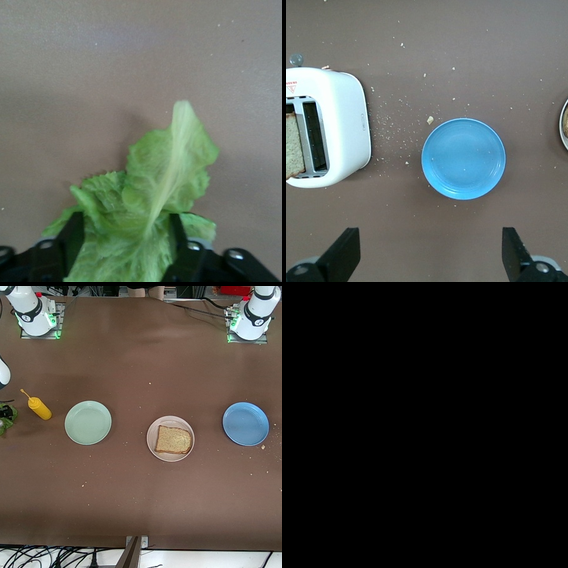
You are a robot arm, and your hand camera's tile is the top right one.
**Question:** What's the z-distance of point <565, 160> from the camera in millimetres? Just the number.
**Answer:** 557

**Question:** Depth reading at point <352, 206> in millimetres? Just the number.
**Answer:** 649

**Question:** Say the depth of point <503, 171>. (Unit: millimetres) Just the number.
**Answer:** 582

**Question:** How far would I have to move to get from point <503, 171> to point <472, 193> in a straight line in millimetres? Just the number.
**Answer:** 94

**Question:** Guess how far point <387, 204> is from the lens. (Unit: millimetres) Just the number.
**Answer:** 636

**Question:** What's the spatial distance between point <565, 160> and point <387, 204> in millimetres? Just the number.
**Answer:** 460

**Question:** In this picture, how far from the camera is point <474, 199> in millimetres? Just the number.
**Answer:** 604

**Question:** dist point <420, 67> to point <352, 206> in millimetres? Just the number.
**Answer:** 394

